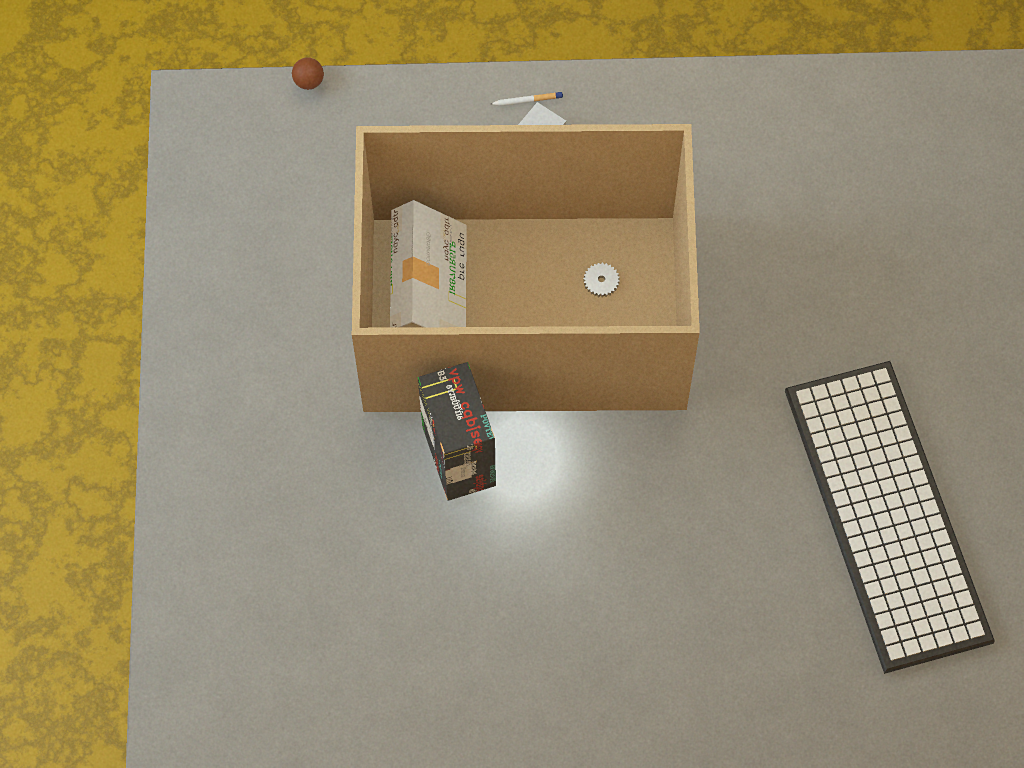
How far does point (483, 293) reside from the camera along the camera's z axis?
9.552ft

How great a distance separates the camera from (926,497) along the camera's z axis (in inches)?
109.94

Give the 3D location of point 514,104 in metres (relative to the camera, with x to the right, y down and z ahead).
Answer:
(0.003, -0.347, 3.017)

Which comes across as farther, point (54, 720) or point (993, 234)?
point (54, 720)

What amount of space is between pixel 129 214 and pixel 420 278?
41.49 inches

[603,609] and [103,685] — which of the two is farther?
[103,685]

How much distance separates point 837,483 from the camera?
2799 mm

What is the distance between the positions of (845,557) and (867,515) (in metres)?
0.057

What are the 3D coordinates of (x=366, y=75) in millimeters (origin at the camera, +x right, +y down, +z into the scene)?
(-182, -385, 3034)

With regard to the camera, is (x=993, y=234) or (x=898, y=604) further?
(x=993, y=234)

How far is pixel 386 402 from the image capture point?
282.8cm

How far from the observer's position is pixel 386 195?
9.488 ft

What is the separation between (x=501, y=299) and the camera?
290.8 cm

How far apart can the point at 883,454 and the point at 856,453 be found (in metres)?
0.031

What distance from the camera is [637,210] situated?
2932 mm

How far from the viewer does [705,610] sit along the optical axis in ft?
9.046

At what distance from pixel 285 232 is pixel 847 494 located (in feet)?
2.448
